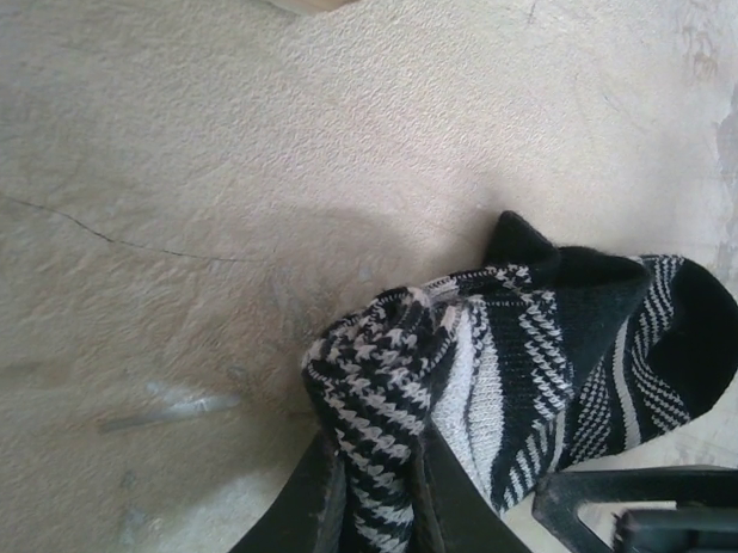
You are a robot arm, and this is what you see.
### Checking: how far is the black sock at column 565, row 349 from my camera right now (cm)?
~11.3 centimetres

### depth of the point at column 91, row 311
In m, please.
~0.072 metres

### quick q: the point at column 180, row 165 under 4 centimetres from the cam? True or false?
false

